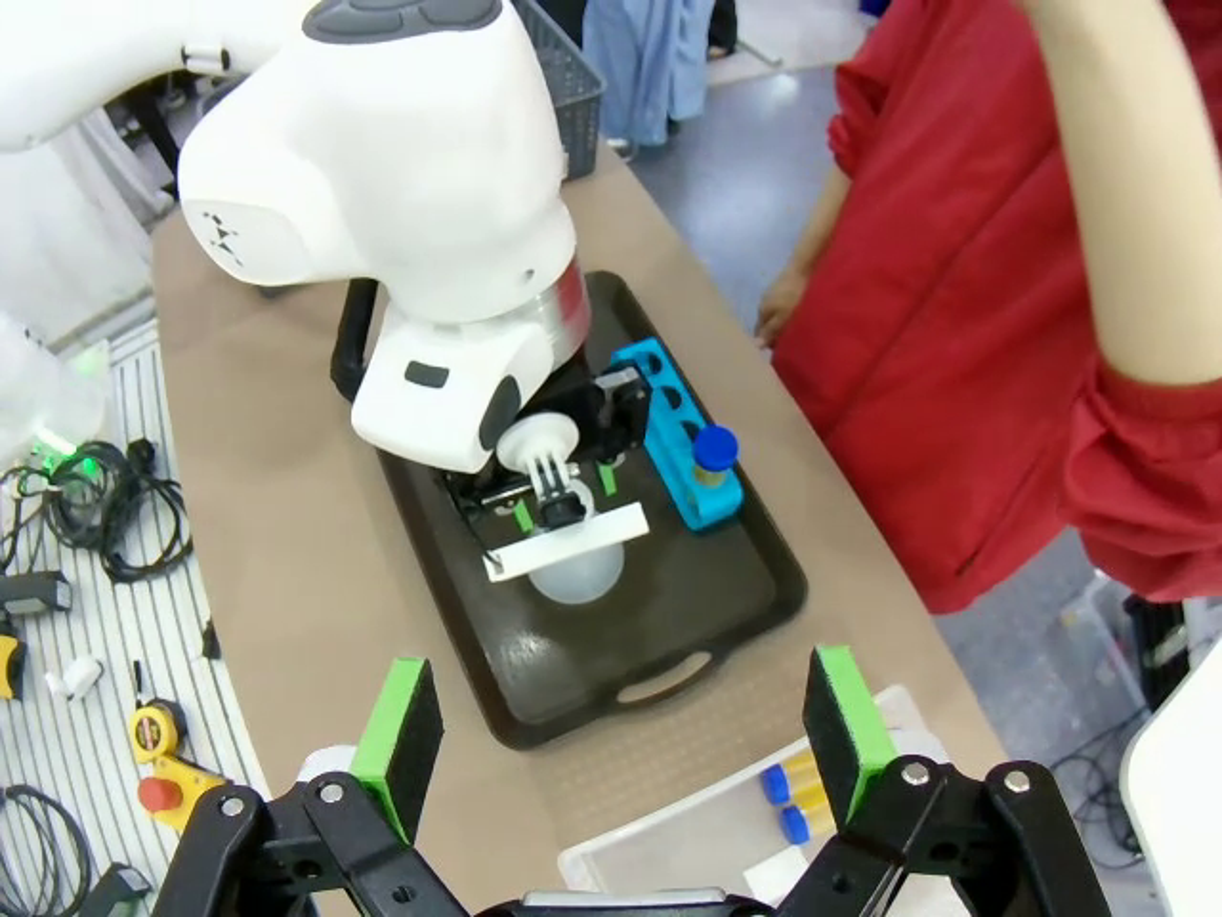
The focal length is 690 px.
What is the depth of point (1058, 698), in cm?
138.8
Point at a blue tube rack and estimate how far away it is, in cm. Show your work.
Location: (676, 419)
Edge pixels: (631, 345), (721, 520)
Span in pixels = √((721 - 631)² + (520 - 345)²) = 197 px
True span ≈ 17.4 cm
Depth = focal length × true span / span in pixels = 690 × 17.4 / 197 = 60.9 cm
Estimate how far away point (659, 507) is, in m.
0.611
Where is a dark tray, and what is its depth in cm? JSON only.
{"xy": [548, 667], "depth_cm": 55.7}
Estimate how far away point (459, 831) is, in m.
0.504
